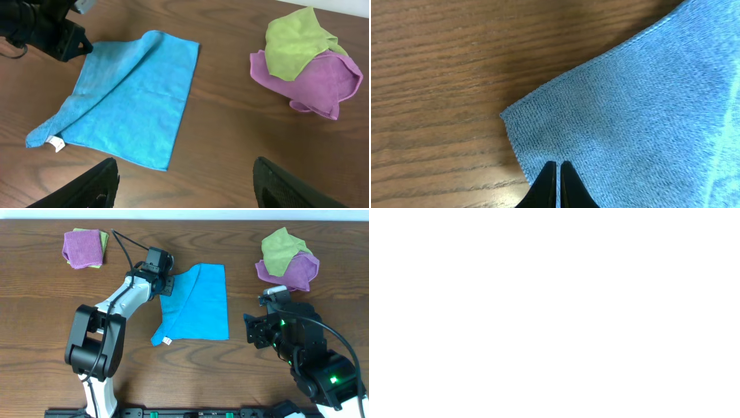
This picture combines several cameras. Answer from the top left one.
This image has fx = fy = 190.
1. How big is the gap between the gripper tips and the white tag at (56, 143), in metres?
0.36 metres
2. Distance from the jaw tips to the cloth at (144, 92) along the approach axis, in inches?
12 inches
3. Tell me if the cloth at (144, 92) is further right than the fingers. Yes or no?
no
